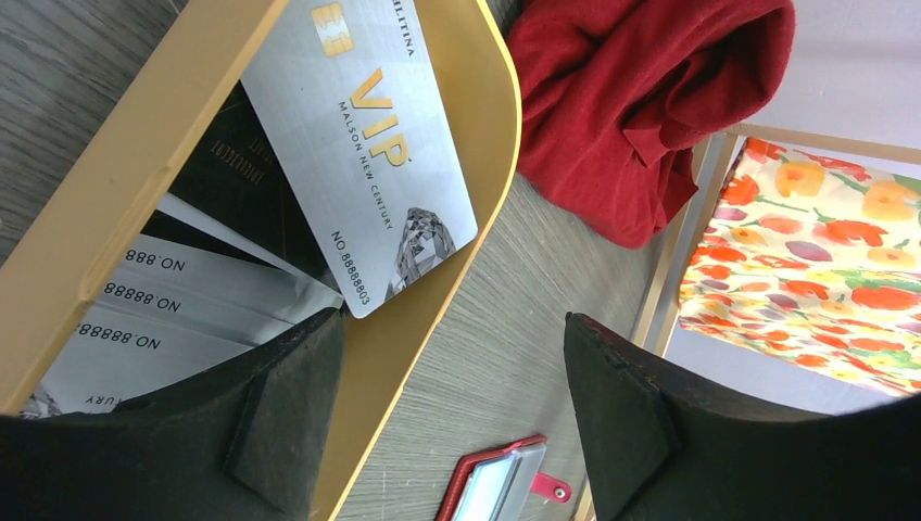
Point to a silver VIP card. (360, 141)
How far does the hand need to go straight ahead to be even with the tan tray at (478, 163), in cm? Leave out the unit. 5.5
